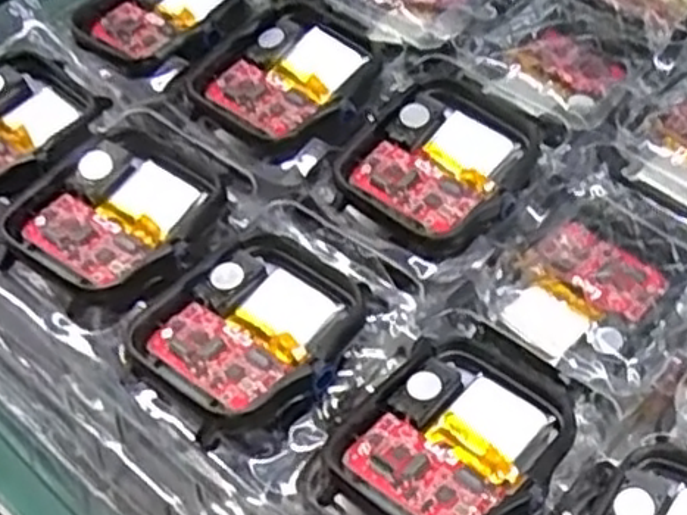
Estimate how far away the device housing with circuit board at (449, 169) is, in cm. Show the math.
Endpoints: (500, 101), (389, 237)
Real size ≈ 4.2 cm
Apparent size = √((500 - 389)² + (237 - 101)²) = 176 px
Focal length ≈ 880 px
Depth = focal length × real size / apparent size = 880 × 4.2 / 176 = 21.0 cm
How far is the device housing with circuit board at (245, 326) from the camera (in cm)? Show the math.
Endpoints: (195, 436), (361, 290)
Real size ≈ 4.7 cm
Apparent size = √((361 - 195)² + (436 - 290)²) = 221 px
Depth = focal length × real size / apparent size = 880 × 4.7 / 221 = 18.7 cm
